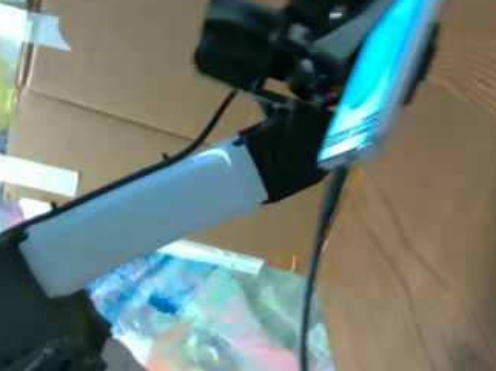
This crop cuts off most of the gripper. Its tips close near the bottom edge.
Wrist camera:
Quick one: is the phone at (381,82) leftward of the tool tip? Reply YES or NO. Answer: NO.
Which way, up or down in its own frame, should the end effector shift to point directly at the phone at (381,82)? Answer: Up.
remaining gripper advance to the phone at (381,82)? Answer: 13.8 centimeters.
